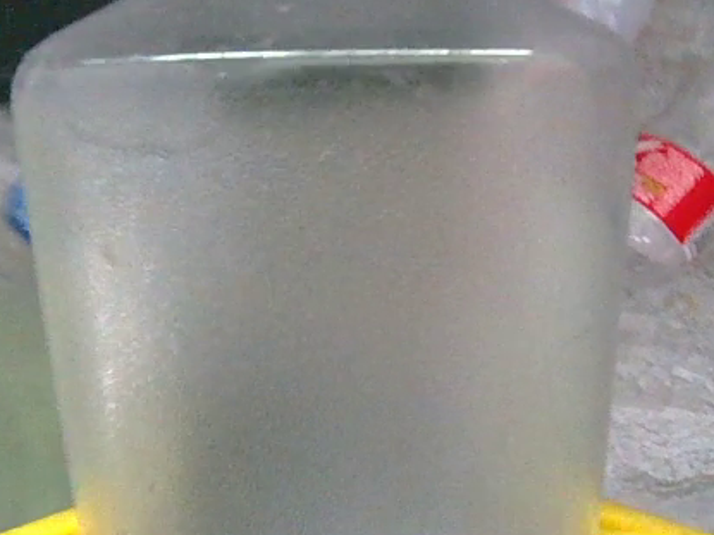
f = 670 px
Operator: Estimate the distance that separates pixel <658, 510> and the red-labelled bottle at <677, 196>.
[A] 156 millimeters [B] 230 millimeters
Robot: A
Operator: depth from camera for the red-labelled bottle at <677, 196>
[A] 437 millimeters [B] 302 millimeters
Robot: B
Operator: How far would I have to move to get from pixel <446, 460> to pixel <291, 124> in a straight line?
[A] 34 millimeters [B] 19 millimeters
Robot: A
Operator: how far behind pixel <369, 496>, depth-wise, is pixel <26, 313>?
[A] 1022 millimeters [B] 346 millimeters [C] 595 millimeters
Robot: B
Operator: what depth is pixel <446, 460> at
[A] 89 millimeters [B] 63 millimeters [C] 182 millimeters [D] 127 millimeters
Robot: B
